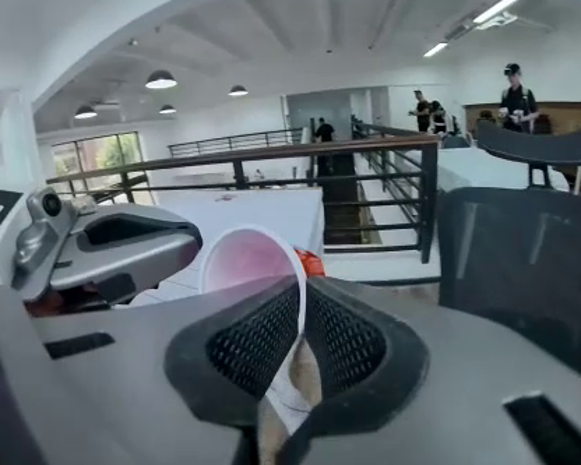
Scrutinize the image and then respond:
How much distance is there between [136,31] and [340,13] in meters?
4.15

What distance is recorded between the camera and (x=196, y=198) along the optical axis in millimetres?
1309

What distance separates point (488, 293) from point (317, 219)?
71.4 cm

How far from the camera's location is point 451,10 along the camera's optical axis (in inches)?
76.70

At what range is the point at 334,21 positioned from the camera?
3139mm

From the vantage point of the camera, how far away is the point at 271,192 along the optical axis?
1.26 m

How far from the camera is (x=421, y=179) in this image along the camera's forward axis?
4.015 feet

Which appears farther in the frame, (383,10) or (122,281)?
(383,10)

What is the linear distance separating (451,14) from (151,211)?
576.6cm

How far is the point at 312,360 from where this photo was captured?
1111 mm

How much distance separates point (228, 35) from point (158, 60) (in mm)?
1891

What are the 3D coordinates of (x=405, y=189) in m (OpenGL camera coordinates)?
(1.141, 0.387, -1.885)

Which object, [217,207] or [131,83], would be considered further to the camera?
[131,83]

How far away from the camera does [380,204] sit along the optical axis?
4.341 feet

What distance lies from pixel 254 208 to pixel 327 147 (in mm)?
578

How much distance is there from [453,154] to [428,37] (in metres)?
4.99

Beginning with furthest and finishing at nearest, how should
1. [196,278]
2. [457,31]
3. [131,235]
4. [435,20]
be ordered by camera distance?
[435,20], [457,31], [196,278], [131,235]

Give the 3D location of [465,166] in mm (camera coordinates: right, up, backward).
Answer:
(1308, 417, -1224)

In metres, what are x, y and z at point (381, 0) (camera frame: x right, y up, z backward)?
(1.731, 4.248, -2.209)

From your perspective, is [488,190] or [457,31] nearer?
[488,190]

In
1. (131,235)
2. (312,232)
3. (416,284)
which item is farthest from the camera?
(416,284)

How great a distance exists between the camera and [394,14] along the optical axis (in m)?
2.44

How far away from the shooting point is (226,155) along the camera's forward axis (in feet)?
4.44
